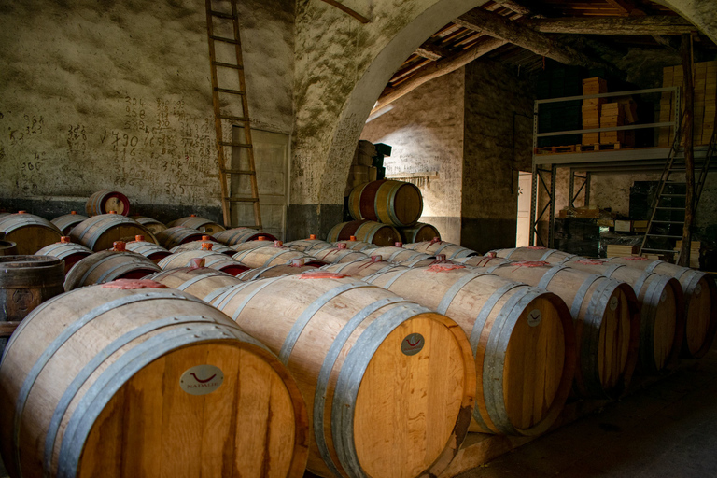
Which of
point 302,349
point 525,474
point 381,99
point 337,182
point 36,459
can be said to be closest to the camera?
point 36,459

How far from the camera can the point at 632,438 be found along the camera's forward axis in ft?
9.36

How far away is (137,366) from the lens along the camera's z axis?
118 cm

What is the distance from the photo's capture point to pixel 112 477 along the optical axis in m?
1.20

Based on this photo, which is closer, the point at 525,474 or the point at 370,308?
the point at 370,308

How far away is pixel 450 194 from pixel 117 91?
8.36m

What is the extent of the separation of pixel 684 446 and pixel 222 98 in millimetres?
8229

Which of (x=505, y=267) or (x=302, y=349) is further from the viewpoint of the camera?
(x=505, y=267)

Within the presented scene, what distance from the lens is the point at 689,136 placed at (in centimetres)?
752

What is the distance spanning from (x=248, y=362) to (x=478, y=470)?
1633mm

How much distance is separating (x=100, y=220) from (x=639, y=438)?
5250 millimetres

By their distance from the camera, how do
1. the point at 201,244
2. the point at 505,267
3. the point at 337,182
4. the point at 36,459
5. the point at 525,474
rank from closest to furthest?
the point at 36,459 < the point at 525,474 < the point at 505,267 < the point at 201,244 < the point at 337,182

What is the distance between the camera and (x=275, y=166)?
946 cm

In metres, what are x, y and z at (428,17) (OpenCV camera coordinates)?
(1.05, -3.29, 7.02)

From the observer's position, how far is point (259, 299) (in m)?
2.05

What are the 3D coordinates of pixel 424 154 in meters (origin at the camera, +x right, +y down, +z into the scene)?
(1.87, -2.40, 13.45)

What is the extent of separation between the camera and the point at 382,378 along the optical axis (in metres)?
1.72

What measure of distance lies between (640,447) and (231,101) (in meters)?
8.11

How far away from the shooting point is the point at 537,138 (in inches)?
400

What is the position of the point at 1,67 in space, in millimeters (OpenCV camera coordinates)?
(-5069, -2432, 6723)

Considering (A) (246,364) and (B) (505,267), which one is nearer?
(A) (246,364)

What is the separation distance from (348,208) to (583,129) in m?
4.83

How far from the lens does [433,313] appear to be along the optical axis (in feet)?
5.86
